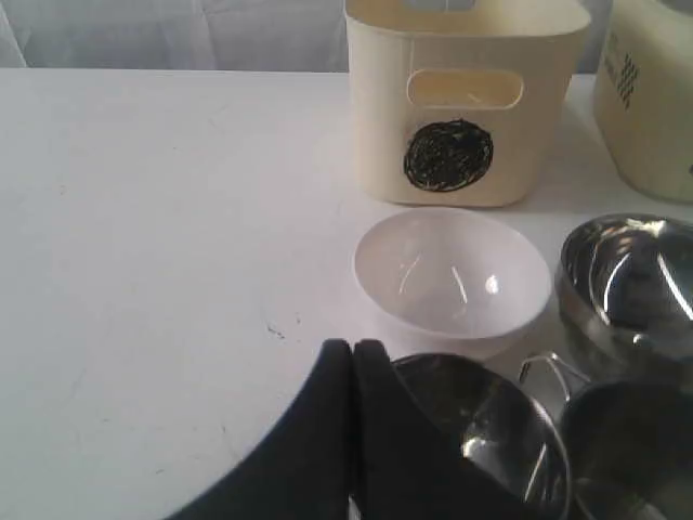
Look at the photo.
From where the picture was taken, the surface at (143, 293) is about 0.35m away.
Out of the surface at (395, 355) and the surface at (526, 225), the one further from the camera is the surface at (526, 225).
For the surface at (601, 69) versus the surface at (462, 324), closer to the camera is the surface at (462, 324).
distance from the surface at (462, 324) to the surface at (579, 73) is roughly 0.57m
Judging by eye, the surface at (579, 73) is 0.75m from the camera.
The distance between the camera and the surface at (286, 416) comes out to 0.08m.
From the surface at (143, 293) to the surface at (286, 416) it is 0.30m.
